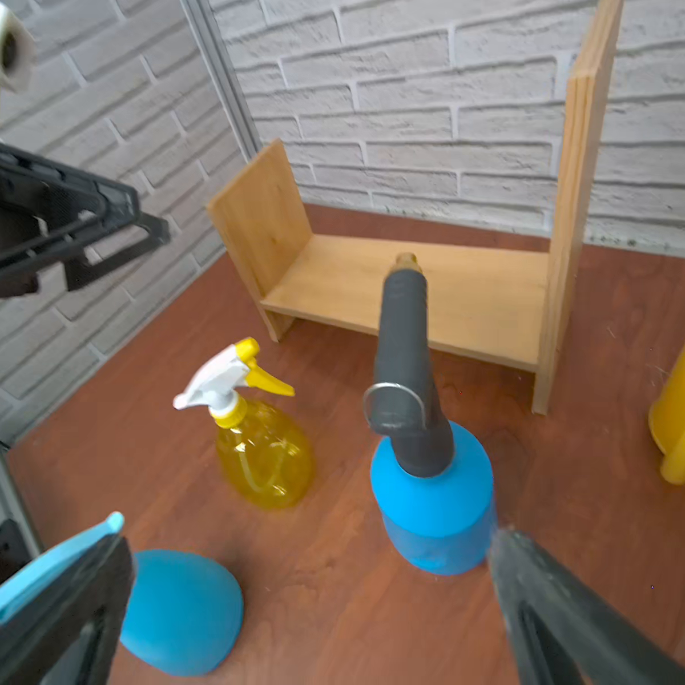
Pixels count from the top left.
With the gripper as reference, the yellow trigger bottle @ [264, 448] sits to the left.
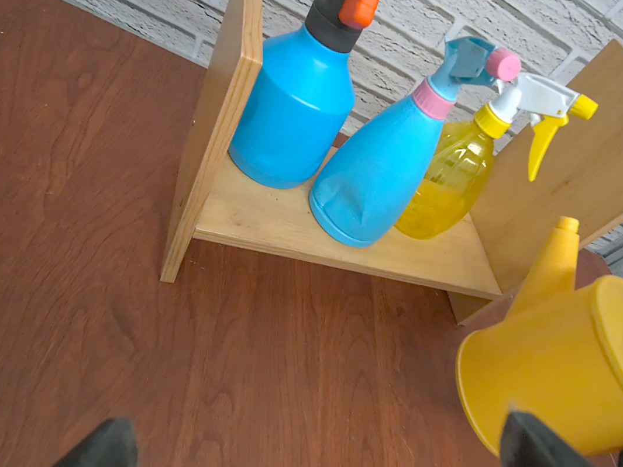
With the gripper as reference, the yellow watering can @ [585, 360] sits to the right.
